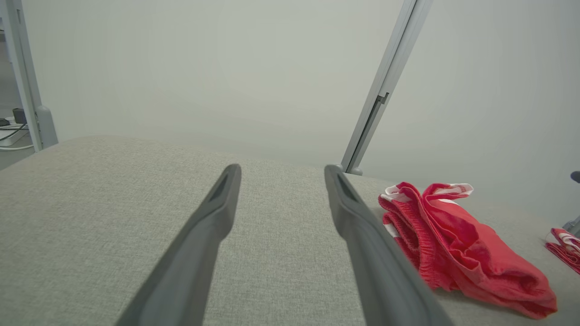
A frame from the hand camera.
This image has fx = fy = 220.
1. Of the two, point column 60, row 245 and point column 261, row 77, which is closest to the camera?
point column 60, row 245
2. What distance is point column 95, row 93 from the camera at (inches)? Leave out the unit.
25.6
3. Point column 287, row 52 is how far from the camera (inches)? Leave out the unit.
23.8
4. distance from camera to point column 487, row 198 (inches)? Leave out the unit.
33.1
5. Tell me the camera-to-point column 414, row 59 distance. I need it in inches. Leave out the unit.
24.2
